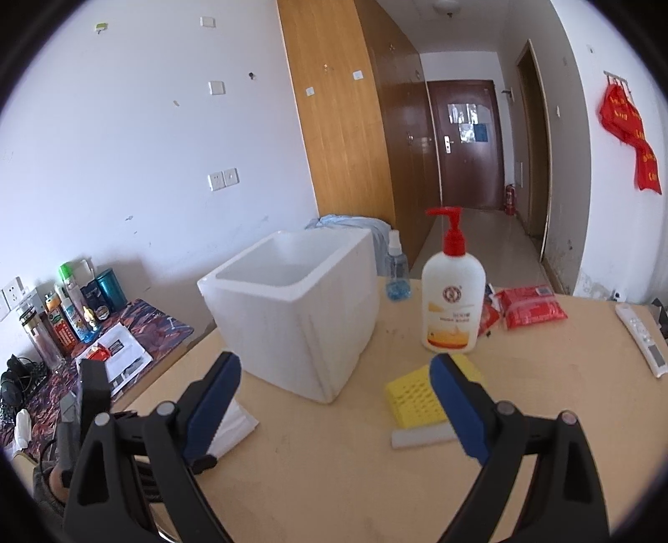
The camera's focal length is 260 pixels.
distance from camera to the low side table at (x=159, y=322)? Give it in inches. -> 21 in.
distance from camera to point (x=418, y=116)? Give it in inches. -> 86 in.
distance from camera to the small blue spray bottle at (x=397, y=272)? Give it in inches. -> 17 in.
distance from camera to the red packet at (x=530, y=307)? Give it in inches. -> 12 in.
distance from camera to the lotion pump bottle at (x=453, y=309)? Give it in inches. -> 11 in.
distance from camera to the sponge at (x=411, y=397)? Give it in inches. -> 9 in.
